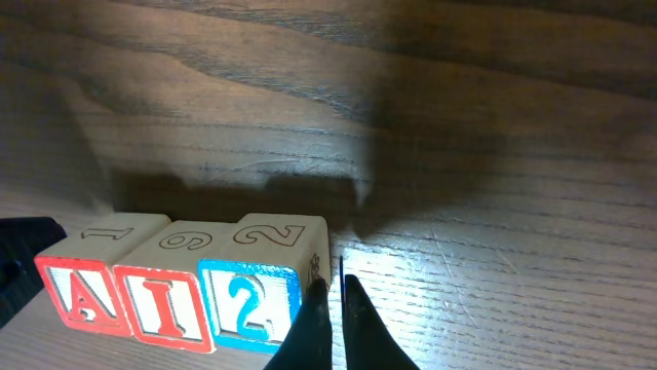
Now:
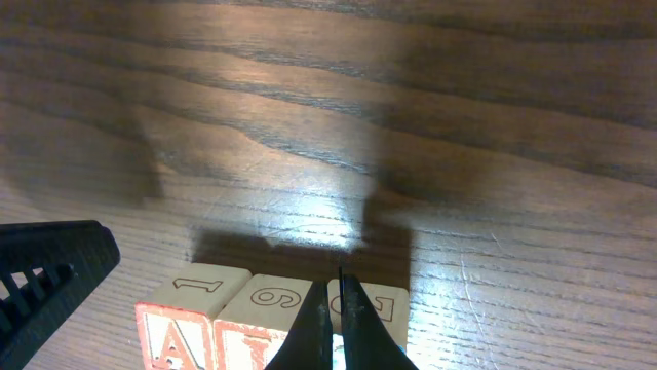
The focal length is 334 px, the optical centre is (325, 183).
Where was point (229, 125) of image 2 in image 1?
[162, 52]
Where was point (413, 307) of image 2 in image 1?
[376, 250]
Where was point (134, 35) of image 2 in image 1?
out of view
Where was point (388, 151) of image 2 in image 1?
[340, 72]
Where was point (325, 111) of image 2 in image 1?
[267, 27]
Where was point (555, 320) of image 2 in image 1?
[529, 257]
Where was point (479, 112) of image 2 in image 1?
[443, 16]
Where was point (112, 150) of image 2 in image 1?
[40, 90]
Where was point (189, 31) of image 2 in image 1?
out of view
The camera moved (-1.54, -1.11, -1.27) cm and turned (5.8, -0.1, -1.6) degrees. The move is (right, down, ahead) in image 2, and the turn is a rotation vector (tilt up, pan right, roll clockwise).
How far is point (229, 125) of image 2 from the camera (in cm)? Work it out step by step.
Same point in image 1: (162, 52)
Lens distortion: small
Corrected for the turn = (162, 52) rotated by (-5.8, 0.1, 1.6) degrees = (171, 85)
Disparity in x = 171 - 229 = -58 px
Pixels from centre = 171 - 325 = -154 px
Depth = (focal length * move right - pixels from centre * move ahead) / disparity = (334 * (-1.54) - (-154) * (-1.27)) / (-58) = (-514.36 - 195.58) / (-58) = -709.94 / (-58) = 12.2 cm
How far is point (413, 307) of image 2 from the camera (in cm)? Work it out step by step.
Same point in image 1: (376, 250)
Lens distortion: small
Corrected for the turn = (376, 250) rotated by (-5.8, 0.1, 1.6) degrees = (376, 288)
Disparity in x = 376 - 413 = -37 px
Pixels from centre = 376 - 325 = 51 px
Depth = (focal length * move right - pixels from centre * move ahead) / disparity = (334 * (-1.54) - 51 * (-1.27)) / (-37) = (-514.36 - (-64.77)) / (-37) = -449.59 / (-37) = 12.2 cm
